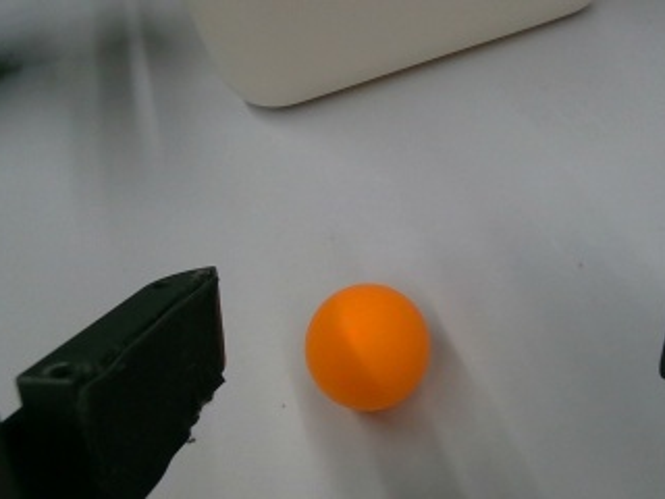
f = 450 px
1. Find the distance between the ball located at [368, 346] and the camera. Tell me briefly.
Depth: 0.133 m.
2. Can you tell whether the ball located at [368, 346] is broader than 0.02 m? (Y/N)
Y
